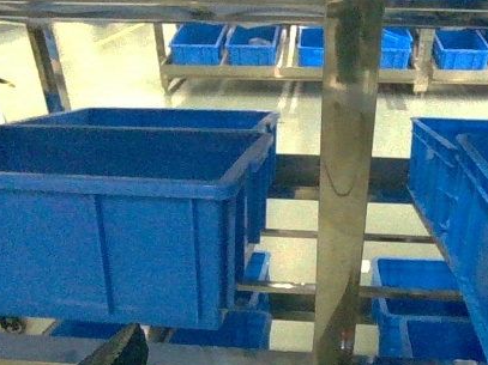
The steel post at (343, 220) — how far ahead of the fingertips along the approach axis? about 25.6 centimeters
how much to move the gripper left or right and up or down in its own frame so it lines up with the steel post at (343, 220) 2.2 centimeters right, 12.6 centimeters down
